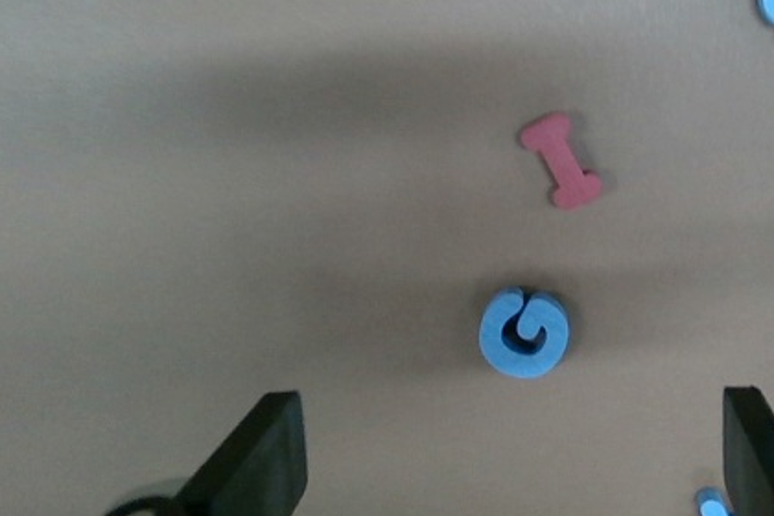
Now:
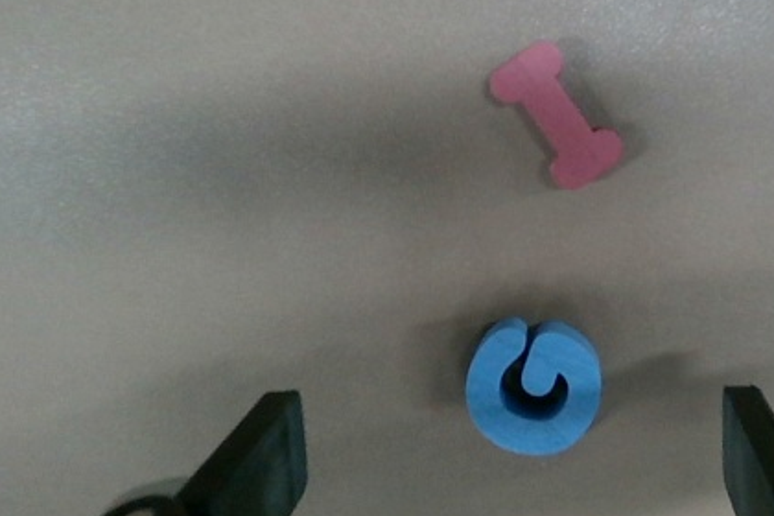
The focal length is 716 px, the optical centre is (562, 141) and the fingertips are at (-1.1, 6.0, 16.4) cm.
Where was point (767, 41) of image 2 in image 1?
[703, 127]
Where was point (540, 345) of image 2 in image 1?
[532, 306]
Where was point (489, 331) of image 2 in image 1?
[498, 293]
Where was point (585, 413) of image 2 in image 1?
[556, 354]
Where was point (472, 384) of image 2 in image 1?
[483, 327]
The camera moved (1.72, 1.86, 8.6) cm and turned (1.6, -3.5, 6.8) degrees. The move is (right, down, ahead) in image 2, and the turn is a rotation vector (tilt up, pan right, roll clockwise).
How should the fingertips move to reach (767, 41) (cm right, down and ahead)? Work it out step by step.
In image 1: (703, 127)
Lens distortion: small
Corrected for the turn = (703, 127) rotated by (-1.6, 3.5, -6.8) degrees = (747, 127)
Disparity in y = 127 - 41 = 86 px
Pixels from centre = 127 - 141 = -14 px
Depth = (focal length * move down - pixels from centre * move ahead) / disparity = (716 * 1.86 - (-14) * 8.6) / 86 = (1331.76 - (-120.4)) / 86 = 1452.16 / 86 = 16.9 cm
Right of the camera = (x - centre x) * depth / focal length = (767 - 562) * 16.9 / 716 = 4.8 cm
Down from the camera = (y - centre y) * depth / focal length = (41 - 141) * 16.9 / 716 = -2.4 cm
From the fingertips = (right, down, depth) - fingertips = (4.8, -2.4, 16.9) - (-1.1, 6.0, 16.4) = (5.9, -8.4, 0.5) cm
Would the fingertips close on that exact spot? no
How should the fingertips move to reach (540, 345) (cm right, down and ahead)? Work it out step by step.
In image 1: (532, 306)
Lens distortion: small
Corrected for the turn = (532, 306) rotated by (-1.6, 3.5, -6.8) degrees = (597, 327)
Disparity in x = 597 - 540 = 57 px
Pixels from centre = 597 - 562 = 35 px
Depth = (focal length * move right - pixels from centre * move ahead) / disparity = (716 * 1.72 - 35 * 8.6) / 57 = (1231.52 - 301) / 57 = 930.52 / 57 = 16.3 cm
Right of the camera = (x - centre x) * depth / focal length = (540 - 562) * 16.3 / 716 = -0.5 cm
Down from the camera = (y - centre y) * depth / focal length = (345 - 141) * 16.3 / 716 = 4.6 cm
From the fingertips = (right, down, depth) - fingertips = (-0.5, 4.6, 16.3) - (-1.1, 6.0, 16.4) = (0.6, -1.4, -0.1) cm
Would the fingertips close on that exact spot? maybe
